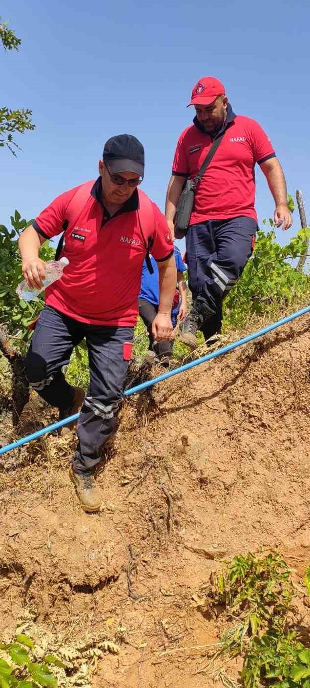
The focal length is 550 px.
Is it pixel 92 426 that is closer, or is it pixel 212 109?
pixel 92 426

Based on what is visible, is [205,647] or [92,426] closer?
[205,647]

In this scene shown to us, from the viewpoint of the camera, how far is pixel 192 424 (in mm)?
3647

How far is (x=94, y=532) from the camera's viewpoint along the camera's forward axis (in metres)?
3.38

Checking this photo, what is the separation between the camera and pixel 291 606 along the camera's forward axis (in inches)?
109

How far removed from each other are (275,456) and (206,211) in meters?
1.96

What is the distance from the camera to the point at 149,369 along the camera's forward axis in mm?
4132

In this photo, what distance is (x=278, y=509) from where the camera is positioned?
10.5 ft

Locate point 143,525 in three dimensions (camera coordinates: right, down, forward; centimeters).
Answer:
(-7, 114, 341)

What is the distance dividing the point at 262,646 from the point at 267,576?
1.14ft

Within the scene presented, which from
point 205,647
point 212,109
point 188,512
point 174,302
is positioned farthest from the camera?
point 174,302

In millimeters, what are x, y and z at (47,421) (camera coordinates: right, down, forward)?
(-844, 612, 4294)

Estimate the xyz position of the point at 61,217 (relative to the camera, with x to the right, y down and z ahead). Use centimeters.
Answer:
(-56, -77, 329)

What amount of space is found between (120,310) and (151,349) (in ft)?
3.73

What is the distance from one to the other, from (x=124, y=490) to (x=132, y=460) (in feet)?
0.67

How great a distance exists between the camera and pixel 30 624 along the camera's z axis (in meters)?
3.14

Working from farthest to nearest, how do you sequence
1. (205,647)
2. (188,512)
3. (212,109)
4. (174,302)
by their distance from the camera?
1. (174,302)
2. (212,109)
3. (188,512)
4. (205,647)

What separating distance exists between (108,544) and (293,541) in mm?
1105

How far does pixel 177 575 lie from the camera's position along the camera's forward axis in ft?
10.4

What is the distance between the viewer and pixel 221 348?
387cm

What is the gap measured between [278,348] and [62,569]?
1926 millimetres

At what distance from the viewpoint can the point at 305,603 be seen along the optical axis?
2.76 metres
